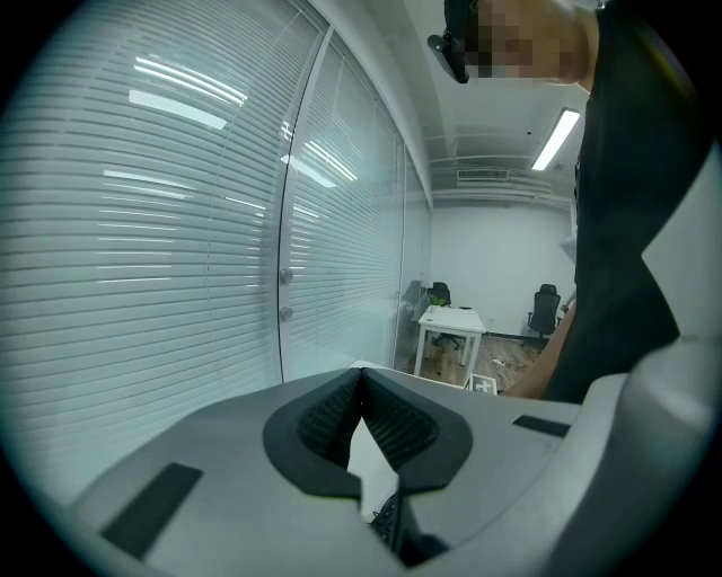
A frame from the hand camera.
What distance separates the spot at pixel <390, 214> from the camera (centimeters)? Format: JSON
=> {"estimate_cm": 110.0}
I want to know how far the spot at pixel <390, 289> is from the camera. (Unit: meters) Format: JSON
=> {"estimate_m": 1.221}
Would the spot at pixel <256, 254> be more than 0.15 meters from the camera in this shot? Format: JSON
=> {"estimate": true}
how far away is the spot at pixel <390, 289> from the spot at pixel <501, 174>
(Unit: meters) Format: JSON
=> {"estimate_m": 3.212}
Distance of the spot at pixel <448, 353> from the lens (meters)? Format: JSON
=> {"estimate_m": 2.425}
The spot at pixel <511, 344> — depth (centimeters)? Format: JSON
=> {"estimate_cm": 262.9}
